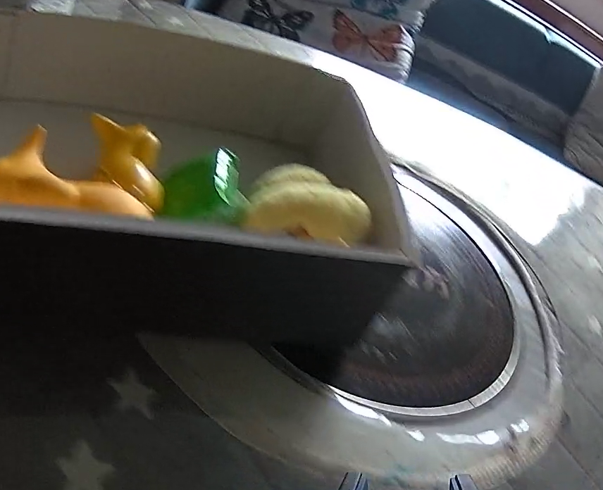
The pale yellow toy located at 307,209 sits 25.3 centimeters from the camera.
As the crow flies, the green toy located at 201,184 to the spot at 588,161 is 193.1 centimeters.
Weighing the spot at 588,161 against the grey star-patterned quilted mat located at 75,469 for camera distance, the nearer is the grey star-patterned quilted mat located at 75,469.
The range from the camera to the white cardboard box located at 124,279 is 21.0 centimeters.
Subtracting the depth of the orange toy located at 46,184 from that of the green toy located at 201,184 gives 5.8 centimeters.
